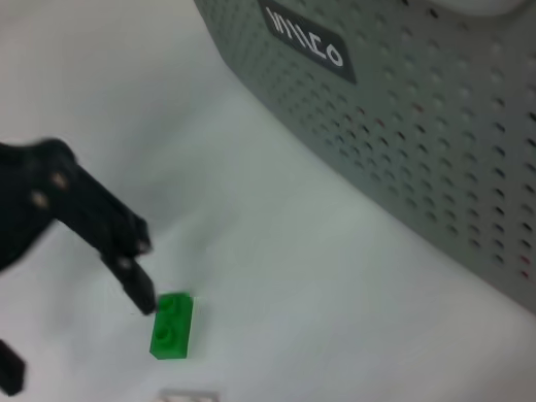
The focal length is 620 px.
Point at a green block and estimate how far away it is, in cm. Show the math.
Position in the image: (170, 336)
Edges: (167, 358), (175, 293)
Apparent size = sqrt((175 - 167)^2 + (358 - 293)^2) = 65 px
Actual size ≈ 3.2 cm
Distance = focal length * actual size / apparent size = 620 * 3.2 / 65 = 30.5 cm
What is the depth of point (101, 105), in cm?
42.7
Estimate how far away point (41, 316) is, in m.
0.347
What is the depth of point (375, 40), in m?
0.190
